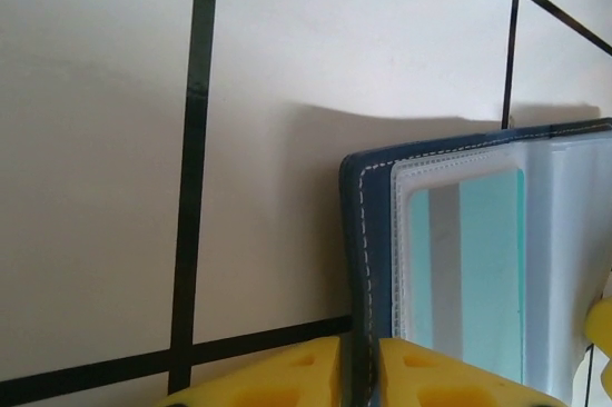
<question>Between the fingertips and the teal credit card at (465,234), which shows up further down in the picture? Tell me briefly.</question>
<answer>In the picture, the fingertips appear further down.</answer>
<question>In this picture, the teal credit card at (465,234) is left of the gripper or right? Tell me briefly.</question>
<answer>To reach the teal credit card at (465,234), the hand has to go right.</answer>
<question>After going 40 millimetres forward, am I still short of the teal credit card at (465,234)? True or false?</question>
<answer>False</answer>
